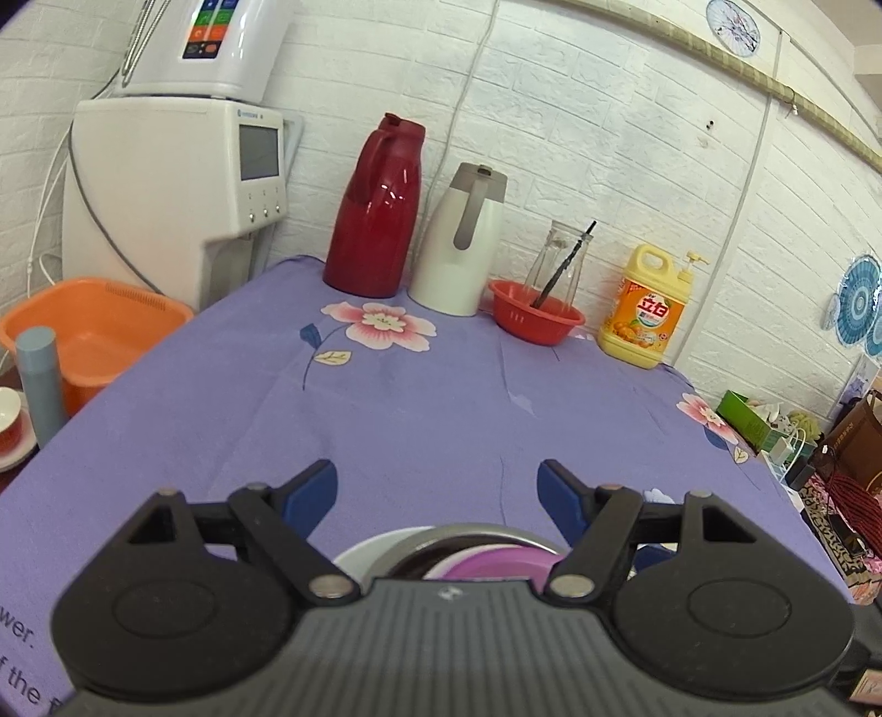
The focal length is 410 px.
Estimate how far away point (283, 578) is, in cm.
6.2
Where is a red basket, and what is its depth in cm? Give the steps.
Location: (546, 327)
Opposite edges: (494, 299), (569, 331)
Apparent size = √((569 − 494)² + (331 − 299)²) = 82 px
Physical size ≈ 14.0 cm
Depth = focal length × physical size / apparent size = 410 × 14.0 / 82 = 70.0 cm
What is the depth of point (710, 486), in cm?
43.8
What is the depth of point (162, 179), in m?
0.484
